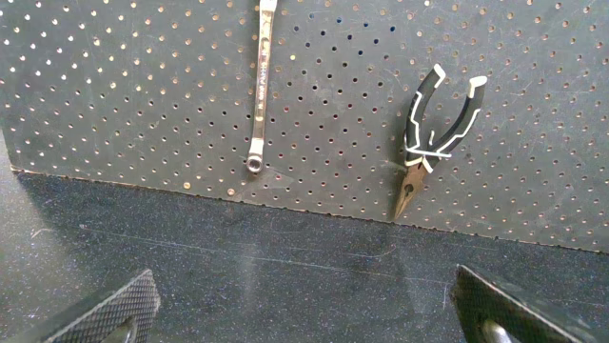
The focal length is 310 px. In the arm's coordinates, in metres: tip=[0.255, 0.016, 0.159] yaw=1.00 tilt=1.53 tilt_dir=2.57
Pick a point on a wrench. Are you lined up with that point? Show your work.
Wrench: pixel (258, 90)
Going straight down, the gripper lands: below the picture
Offset right in the picture ≈ -0.055 m
Offset up in the picture ≈ 0.241 m
Picture right, in the arm's axes = (cos(yaw), sin(yaw)) = (cos(1.00), sin(1.00)) = (0.540, 0.841)
Picture up, in the arm's axes = (-sin(yaw), cos(yaw)) = (-0.841, 0.540)
Move = offset right * picture right + offset up * picture up = -0.055 * (0.540, 0.841) + 0.241 * (-0.841, 0.540) = (-0.232, 0.084) m
Target = tip + move = (0.255, 0.016) + (-0.232, 0.084) = (0.023, 0.100) m
Length of the move = sqrt((-0.232)^2 + 0.084^2) = 0.247 m
Lined up (within 0.02 m)? 0.247 >= 0.02, so no
